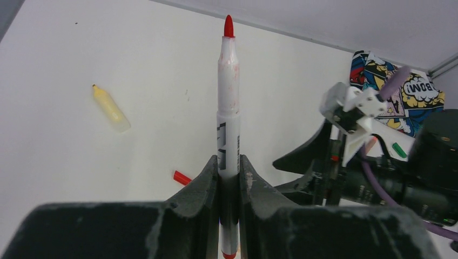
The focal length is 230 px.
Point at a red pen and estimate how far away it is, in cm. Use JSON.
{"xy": [229, 97], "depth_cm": 8.7}
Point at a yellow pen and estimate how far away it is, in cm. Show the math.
Pixel: (110, 108)
Opposite edges: (93, 84), (125, 130)
Size in the image = sqrt((125 - 93)^2 + (130 - 84)^2) = 56 px
Actual size ≈ 10.3 cm
Distance = focal length * actual size / size in the image = 230 * 10.3 / 56 = 42.3 cm
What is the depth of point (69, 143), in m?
0.369
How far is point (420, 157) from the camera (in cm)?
20.4
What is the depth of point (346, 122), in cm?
21.6
